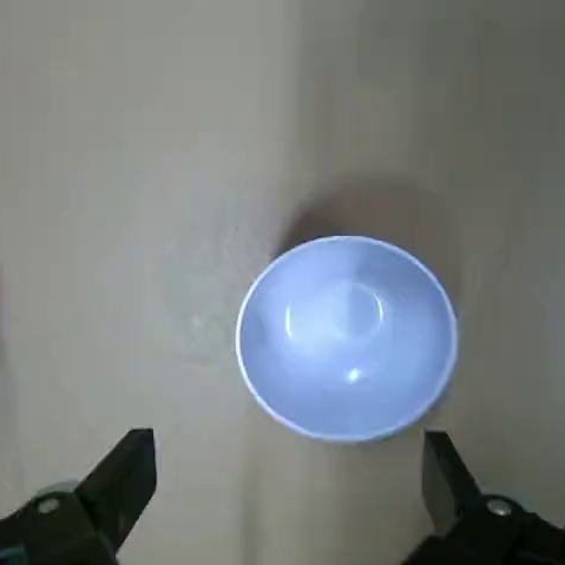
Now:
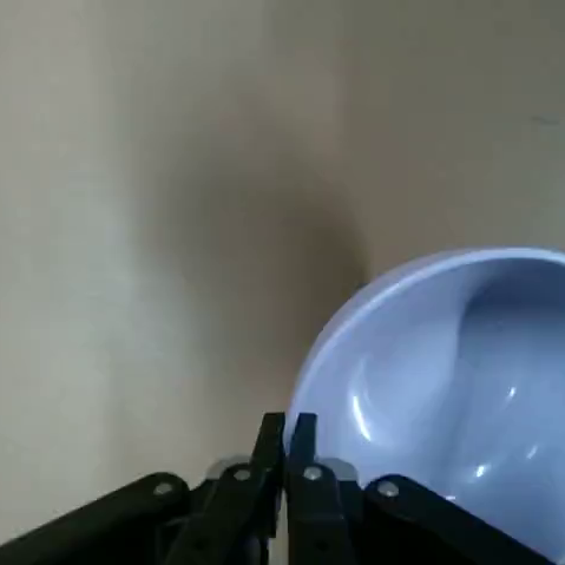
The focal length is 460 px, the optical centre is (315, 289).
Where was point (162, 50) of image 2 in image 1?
[409, 93]
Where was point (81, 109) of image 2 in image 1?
[344, 131]
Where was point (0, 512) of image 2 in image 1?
[216, 428]
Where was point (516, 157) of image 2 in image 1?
out of view
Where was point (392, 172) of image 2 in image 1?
[563, 196]
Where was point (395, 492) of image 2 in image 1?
on the gripper
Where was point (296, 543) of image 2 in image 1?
on the gripper
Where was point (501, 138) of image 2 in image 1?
out of view
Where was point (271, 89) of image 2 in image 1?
[483, 127]
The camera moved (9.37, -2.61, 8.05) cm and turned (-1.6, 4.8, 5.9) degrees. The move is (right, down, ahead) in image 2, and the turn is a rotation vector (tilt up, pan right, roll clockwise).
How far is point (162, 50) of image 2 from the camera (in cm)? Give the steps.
In image 1: (409, 93)
Lens distortion: small
Corrected for the turn = (409, 93) rotated by (1.6, -4.8, -5.9) degrees = (349, 73)
Shift in x = 349 - 162 = 187 px
Pixels from centre = 349 - 315 = 34 px
Depth = (focal length * move right - pixels from centre * move ahead) / shift = (460 * 9.37 - 34 * 8.05) / 187 = (4310.2 - 273.7) / 187 = 4036.5 / 187 = 21.6 cm
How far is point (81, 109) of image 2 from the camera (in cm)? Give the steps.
In image 1: (344, 131)
Lens distortion: small
Corrected for the turn = (344, 131) rotated by (1.6, -4.8, -5.9) degrees = (288, 116)
Shift in x = 288 - 81 = 207 px
Pixels from centre = 288 - 315 = -27 px
Depth = (focal length * move right - pixels from centre * move ahead) / shift = (460 * 9.37 - (-27) * 8.05) / 207 = (4310.2 - (-217.35)) / 207 = 4527.55 / 207 = 21.9 cm
